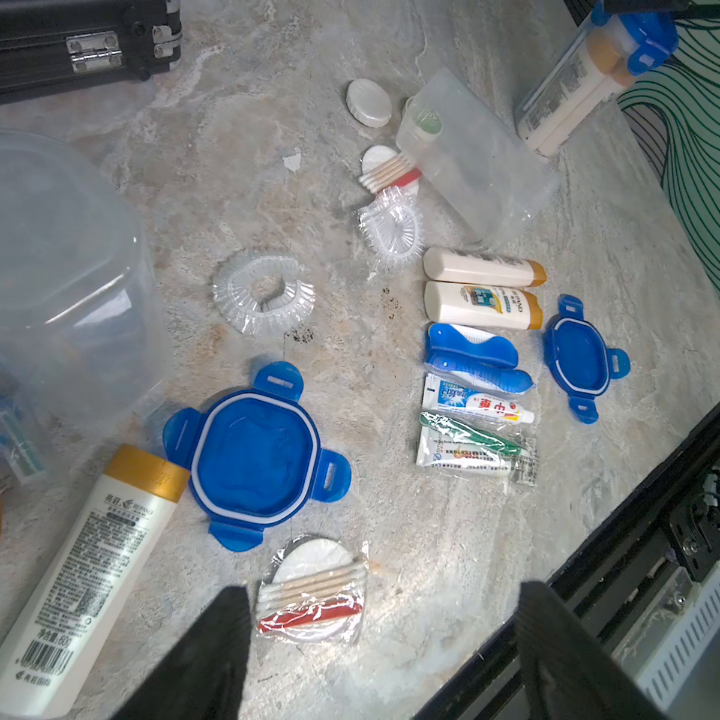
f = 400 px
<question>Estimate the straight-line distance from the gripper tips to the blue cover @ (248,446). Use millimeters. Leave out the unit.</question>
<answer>196</answer>
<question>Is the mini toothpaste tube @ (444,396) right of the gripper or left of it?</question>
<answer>right</answer>
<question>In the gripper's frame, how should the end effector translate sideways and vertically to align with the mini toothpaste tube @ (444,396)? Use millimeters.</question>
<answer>54 to the right, 90 down</answer>
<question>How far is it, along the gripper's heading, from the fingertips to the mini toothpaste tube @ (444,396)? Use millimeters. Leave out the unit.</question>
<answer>238</answer>
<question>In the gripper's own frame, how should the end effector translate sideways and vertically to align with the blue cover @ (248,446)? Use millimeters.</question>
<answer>89 to the left, 78 down</answer>
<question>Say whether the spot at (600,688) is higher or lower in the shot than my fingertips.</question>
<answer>lower</answer>
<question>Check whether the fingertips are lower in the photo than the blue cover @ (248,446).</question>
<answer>yes</answer>
